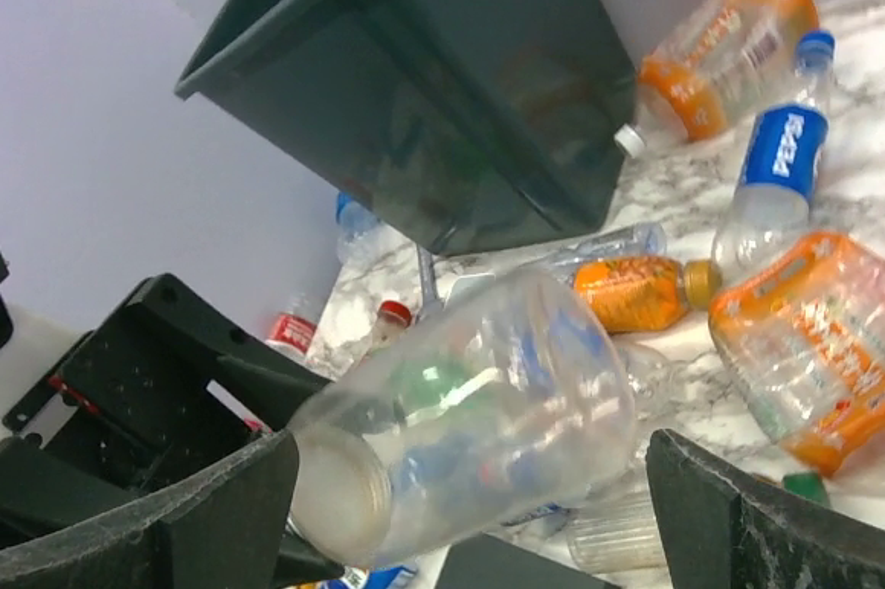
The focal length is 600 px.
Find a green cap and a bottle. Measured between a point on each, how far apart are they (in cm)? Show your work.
Green cap: pixel (804, 482), depth ~ 35.5 cm
Bottle: pixel (768, 214), depth ~ 43.9 cm
Gap in the image plane ~ 18.3 cm
Depth gap = 43.9 - 35.5 = 8.4 cm
Straight-line distance = sqrt(gap in the image plane**2 + depth gap**2) = sqrt(18.3**2 + 8.4**2) = 20.1 cm
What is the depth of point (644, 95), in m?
0.580
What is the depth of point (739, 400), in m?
0.448
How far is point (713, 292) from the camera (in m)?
0.468
